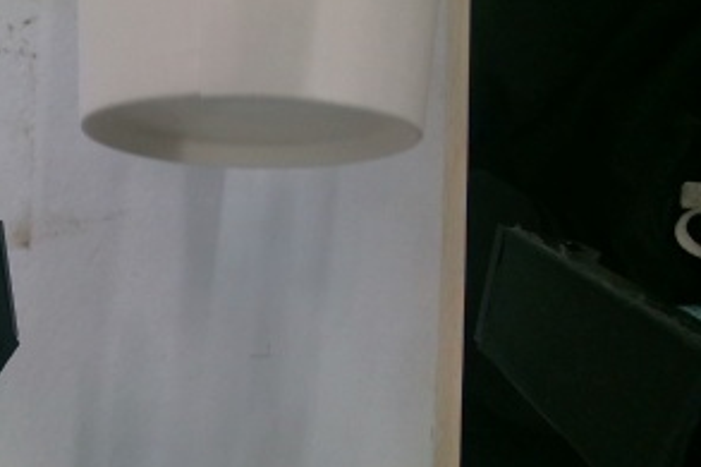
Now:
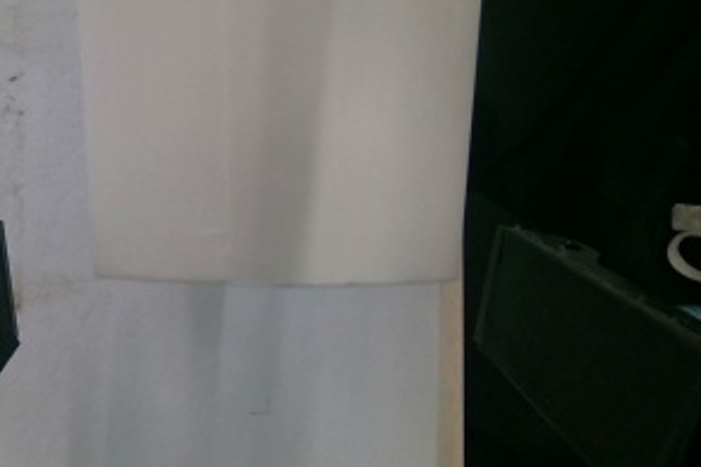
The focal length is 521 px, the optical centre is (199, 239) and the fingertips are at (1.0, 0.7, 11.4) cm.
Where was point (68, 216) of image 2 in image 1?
[76, 158]
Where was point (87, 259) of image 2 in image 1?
[94, 200]
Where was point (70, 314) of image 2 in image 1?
[77, 255]
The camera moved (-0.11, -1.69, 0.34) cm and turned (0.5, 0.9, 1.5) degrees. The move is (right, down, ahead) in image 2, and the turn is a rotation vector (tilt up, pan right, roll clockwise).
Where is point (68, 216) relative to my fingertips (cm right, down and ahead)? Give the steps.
Same point in image 1: (76, 158)
Lens distortion: small
Without the rotation = (76, 158) rotated by (-0.5, -0.9, -1.5) degrees = (65, 166)
Shift in y = 166 − 216 = -50 px
Pixels from centre = 166 − 239 = -73 px
Depth = (focal length × move down − pixels from centre × move ahead) ÷ shift = (521 × (-1.69) − (-73) × 0.34) ÷ (-50) = (-880.49 − (-24.82)) ÷ (-50) = -855.67 ÷ (-50) = 17.1 cm
Right of the camera = (x − centre x) × depth ÷ focal length = (68 − 199) × 17.1 ÷ 521 = -4.3 cm
Down from the camera = (y − centre y) × depth ÷ focal length = (216 − 239) × 17.1 ÷ 521 = -0.8 cm
From the fingertips = (right, down, depth) − fingertips = (-4.3, -0.8, 17.1) − (1.0, 0.7, 11.4) = (-5.3, -1.5, 5.7) cm
Would the fingertips close on that exact spot? no
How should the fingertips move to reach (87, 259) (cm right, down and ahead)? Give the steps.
Same point in image 1: (94, 200)
Lens distortion: small
Without the rotation = (94, 200) rotated by (-0.5, -0.9, -1.5) degrees = (85, 207)
Shift in y = 207 − 259 = -52 px
Pixels from centre = 207 − 239 = -32 px
Depth = (focal length × move down − pixels from centre × move ahead) ÷ shift = (521 × (-1.69) − (-32) × 0.34) ÷ (-52) = (-880.49 − (-10.88)) ÷ (-52) = -869.61 ÷ (-52) = 16.7 cm
Right of the camera = (x − centre x) × depth ÷ focal length = (87 − 199) × 16.7 ÷ 521 = -3.6 cm
Down from the camera = (y − centre y) × depth ÷ focal length = (259 − 239) × 16.7 ÷ 521 = 0.6 cm
From the fingertips = (right, down, depth) − fingertips = (-3.6, 0.6, 16.7) − (1.0, 0.7, 11.4) = (-4.6, -0.1, 5.3) cm
Would the fingertips close on that exact spot? no
